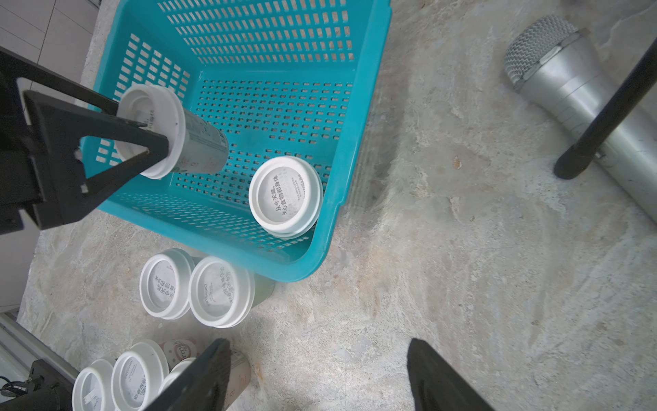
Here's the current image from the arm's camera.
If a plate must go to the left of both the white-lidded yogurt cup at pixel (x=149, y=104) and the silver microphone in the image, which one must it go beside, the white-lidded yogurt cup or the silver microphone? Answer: the white-lidded yogurt cup
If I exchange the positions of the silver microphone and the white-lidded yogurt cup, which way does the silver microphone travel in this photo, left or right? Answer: left
